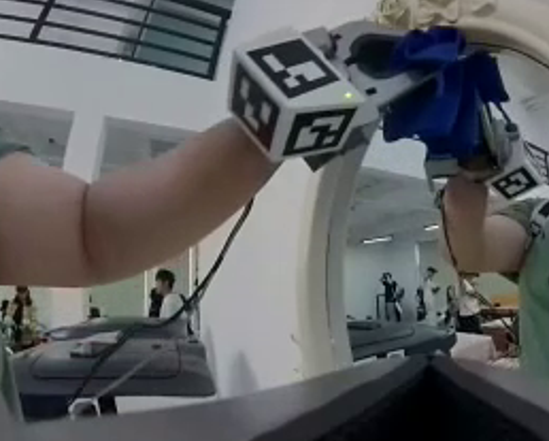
Q: i need the depth for the spot at (x=177, y=376)
In meters, please.
A: Estimated at 0.861 meters.
Q: the depth at the spot at (x=375, y=28)? In meters, please.
A: Depth: 0.276 meters.
Q: I'd like the distance from the camera to the spot at (x=260, y=41). In meters, please.
A: It's about 0.228 meters away.
Q: dist the spot at (x=490, y=122) to the spot at (x=260, y=41)? In meters, please.
A: 0.224 meters or so.
